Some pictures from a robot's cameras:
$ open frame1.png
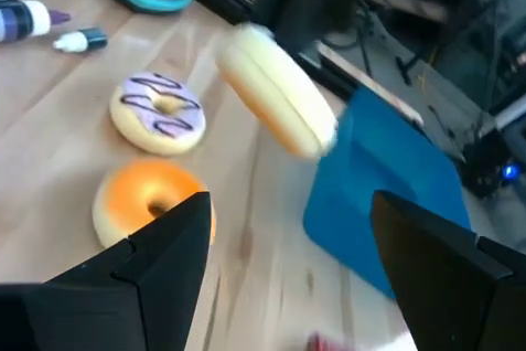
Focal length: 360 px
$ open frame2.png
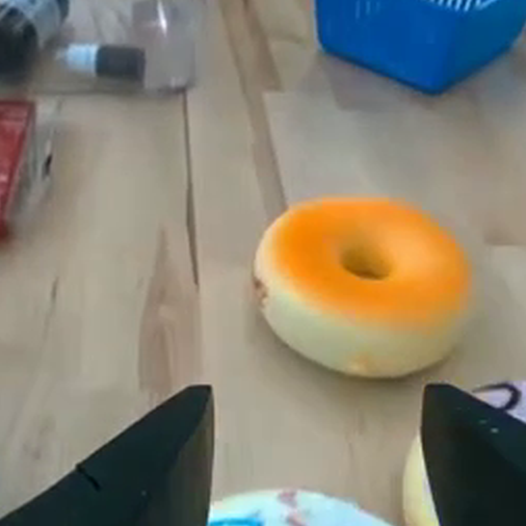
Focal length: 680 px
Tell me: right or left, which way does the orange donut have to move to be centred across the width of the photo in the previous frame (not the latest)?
right
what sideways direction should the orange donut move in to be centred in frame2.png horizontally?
left
